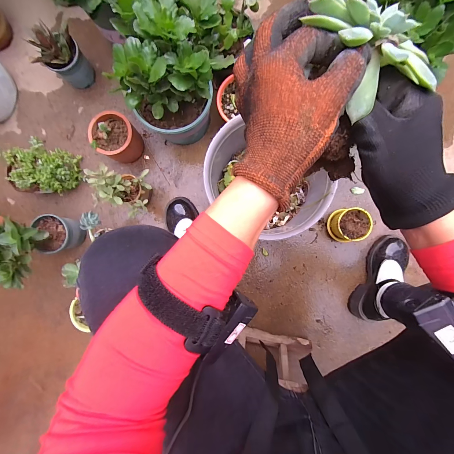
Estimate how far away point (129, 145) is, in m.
0.624
